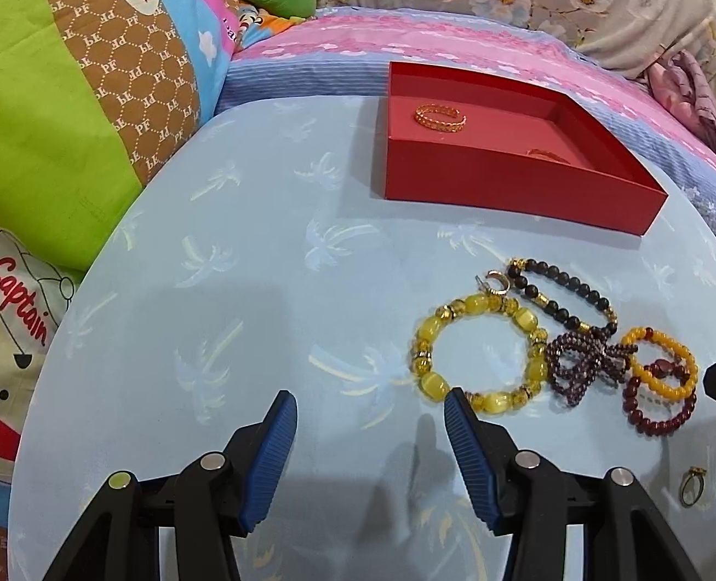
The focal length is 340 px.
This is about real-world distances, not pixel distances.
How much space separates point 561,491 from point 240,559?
122mm

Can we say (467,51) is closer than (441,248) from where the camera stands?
No

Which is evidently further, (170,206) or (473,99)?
(473,99)

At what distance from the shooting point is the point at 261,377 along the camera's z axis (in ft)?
0.496

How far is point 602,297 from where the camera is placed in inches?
7.09

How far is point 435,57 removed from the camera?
1.404ft

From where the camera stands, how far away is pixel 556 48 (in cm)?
71.9

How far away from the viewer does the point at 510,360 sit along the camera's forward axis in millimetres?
156

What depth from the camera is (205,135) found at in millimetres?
321

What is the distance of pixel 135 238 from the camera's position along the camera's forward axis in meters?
0.214

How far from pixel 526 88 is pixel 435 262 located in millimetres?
334

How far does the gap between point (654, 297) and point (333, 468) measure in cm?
24.9

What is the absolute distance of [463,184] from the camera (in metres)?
0.215

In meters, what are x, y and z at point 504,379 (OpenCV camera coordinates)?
(0.072, 0.043, 0.149)

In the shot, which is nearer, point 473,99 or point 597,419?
point 597,419

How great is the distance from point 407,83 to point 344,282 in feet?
1.037

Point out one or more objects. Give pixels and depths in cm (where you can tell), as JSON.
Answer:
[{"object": "pale blue table", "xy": [236, 335], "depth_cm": 16.5}, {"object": "cartoon monkey blanket", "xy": [39, 144]}]

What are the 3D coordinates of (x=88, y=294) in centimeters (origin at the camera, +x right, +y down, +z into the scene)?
(-19.1, 0.0, 18.2)
